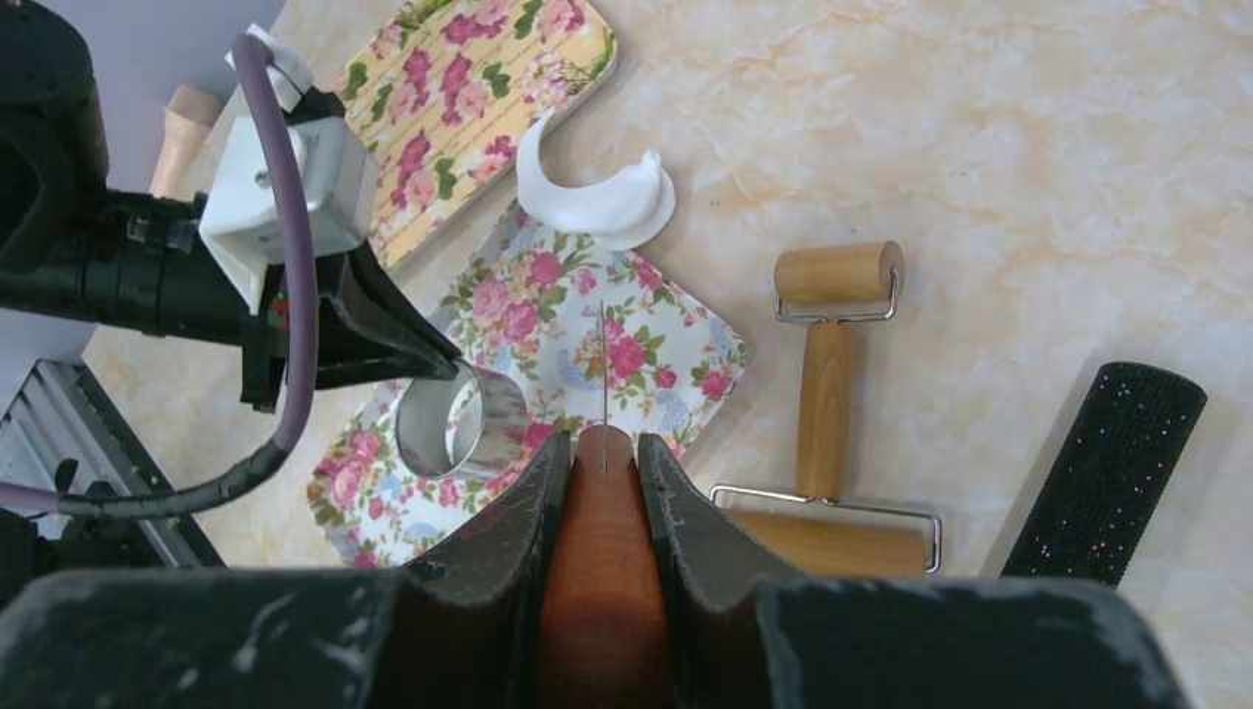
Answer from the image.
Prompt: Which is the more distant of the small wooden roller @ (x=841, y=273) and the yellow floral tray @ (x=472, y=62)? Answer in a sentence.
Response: Of the small wooden roller @ (x=841, y=273) and the yellow floral tray @ (x=472, y=62), the one sitting further away is the yellow floral tray.

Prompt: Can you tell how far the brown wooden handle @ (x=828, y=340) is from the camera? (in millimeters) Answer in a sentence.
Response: Measured from the camera, the brown wooden handle @ (x=828, y=340) is 330 millimeters away.

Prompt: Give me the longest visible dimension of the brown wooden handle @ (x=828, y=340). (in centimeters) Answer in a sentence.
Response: Based on the photo, the length of the brown wooden handle @ (x=828, y=340) is estimated at 9 centimeters.

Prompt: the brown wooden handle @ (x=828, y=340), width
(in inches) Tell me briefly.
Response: Measured across, the brown wooden handle @ (x=828, y=340) comes to 1 inch.

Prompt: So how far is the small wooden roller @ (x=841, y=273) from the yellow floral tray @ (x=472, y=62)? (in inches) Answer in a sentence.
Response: A straight line from the small wooden roller @ (x=841, y=273) to the yellow floral tray @ (x=472, y=62) would be 14 inches long.

